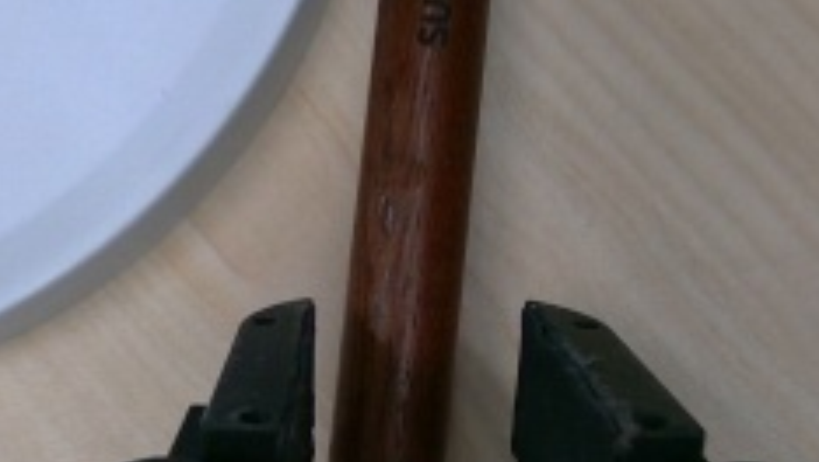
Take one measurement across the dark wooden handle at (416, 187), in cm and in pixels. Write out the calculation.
True size ≈ 1.5 cm
Opposite edges: (361, 182), (469, 193)
Apparent size = √((469 - 361)² + (193 - 182)²) = 109 px
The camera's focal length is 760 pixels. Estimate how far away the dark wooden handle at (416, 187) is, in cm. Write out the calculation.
Distance from the camera = focal length · true size / apparent size = 760 · 1.5 / 109 = 10.5 cm
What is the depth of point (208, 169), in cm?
13.1
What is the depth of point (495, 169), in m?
0.133
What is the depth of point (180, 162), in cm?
12.6
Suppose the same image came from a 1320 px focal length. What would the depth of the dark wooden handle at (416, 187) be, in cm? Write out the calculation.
Distance from the camera = focal length · true size / apparent size = 1320 · 1.5 / 109 = 18.2 cm
